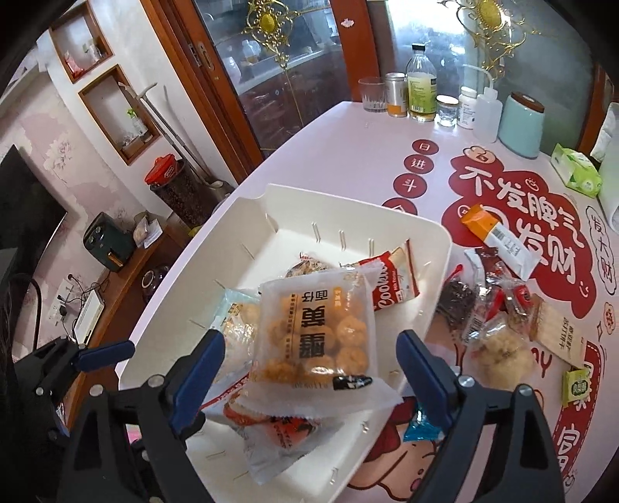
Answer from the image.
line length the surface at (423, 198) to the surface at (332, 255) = 17.2 cm.
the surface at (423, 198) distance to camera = 32.2 cm.
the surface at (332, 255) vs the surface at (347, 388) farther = The surface at (332, 255).
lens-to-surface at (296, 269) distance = 26.8 cm.
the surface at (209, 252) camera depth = 26.2 cm.
